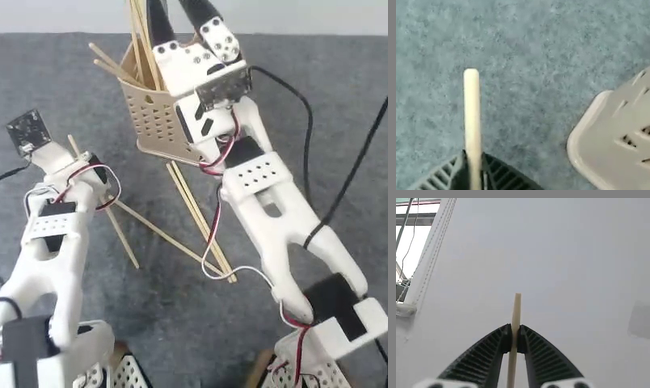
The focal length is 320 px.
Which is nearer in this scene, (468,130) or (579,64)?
(468,130)

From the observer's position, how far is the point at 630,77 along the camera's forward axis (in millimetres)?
256

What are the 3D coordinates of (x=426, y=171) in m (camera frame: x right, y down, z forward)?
(-0.052, 0.041, 0.167)

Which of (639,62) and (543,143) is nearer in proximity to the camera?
(543,143)

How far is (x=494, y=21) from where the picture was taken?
229 mm

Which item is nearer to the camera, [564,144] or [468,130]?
[468,130]

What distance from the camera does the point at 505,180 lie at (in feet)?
0.361

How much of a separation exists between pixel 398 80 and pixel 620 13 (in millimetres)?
195

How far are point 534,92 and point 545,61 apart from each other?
0.028 meters

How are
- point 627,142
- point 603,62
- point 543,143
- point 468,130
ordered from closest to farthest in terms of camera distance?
point 468,130, point 627,142, point 543,143, point 603,62

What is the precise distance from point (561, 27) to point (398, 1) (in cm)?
11.8

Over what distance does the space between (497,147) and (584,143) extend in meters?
0.055

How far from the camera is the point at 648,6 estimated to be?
11.94 inches

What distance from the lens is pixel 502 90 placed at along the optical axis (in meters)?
0.207

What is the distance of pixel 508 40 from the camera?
227 mm

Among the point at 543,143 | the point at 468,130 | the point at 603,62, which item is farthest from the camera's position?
the point at 603,62

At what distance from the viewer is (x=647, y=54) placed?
0.274 meters

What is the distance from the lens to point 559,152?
20.4cm

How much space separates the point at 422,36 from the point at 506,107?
0.070m

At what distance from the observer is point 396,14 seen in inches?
7.99

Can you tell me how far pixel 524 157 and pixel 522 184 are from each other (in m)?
0.088

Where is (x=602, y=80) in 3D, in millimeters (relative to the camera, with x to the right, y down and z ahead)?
(60, -11, 244)

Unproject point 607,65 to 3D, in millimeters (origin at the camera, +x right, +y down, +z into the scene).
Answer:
(66, -23, 252)
